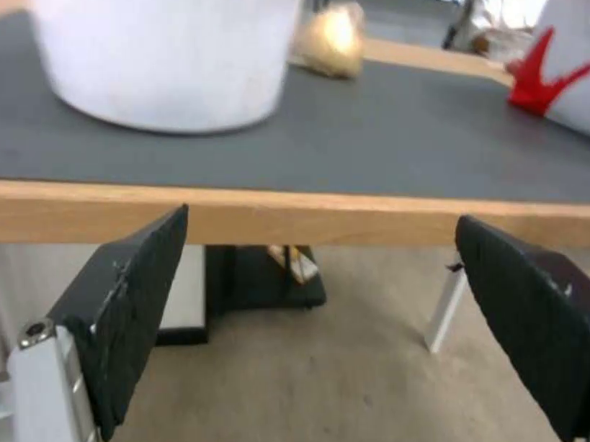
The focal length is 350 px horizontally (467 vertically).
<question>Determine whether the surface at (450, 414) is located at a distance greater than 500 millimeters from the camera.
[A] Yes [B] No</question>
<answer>A</answer>
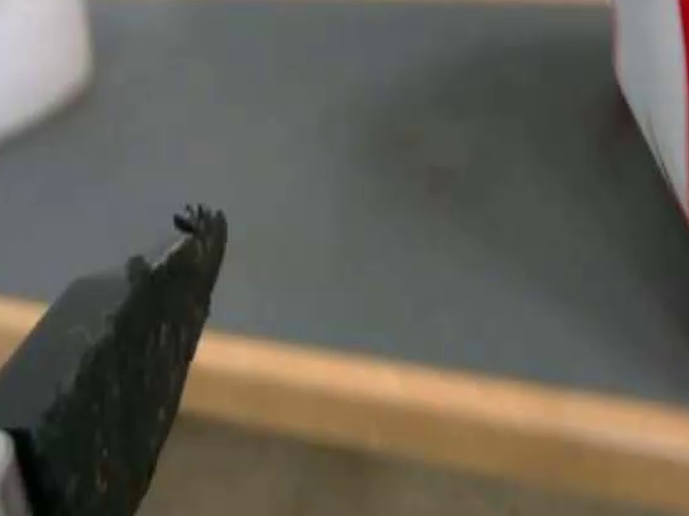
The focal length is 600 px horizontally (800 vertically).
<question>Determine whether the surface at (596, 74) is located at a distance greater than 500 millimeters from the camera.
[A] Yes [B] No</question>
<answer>B</answer>
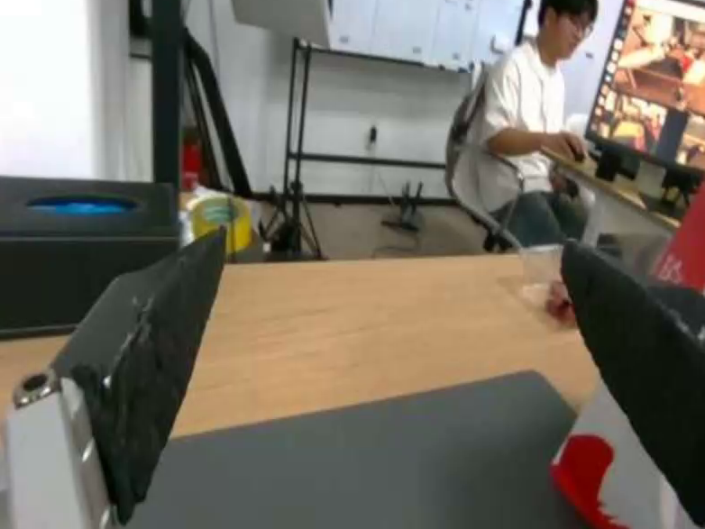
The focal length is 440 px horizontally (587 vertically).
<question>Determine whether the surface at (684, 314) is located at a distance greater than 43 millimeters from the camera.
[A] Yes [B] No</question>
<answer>A</answer>
